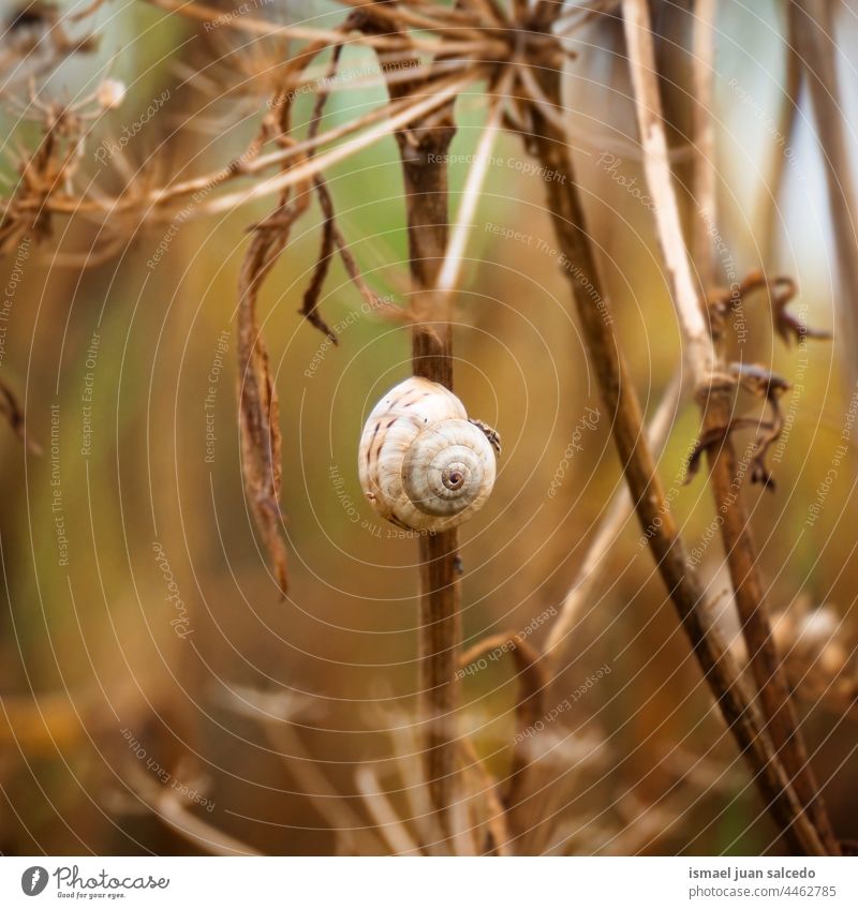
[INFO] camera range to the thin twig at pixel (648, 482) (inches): 5
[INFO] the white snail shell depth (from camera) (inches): 5
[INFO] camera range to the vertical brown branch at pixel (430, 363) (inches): 5
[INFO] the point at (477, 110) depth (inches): 5
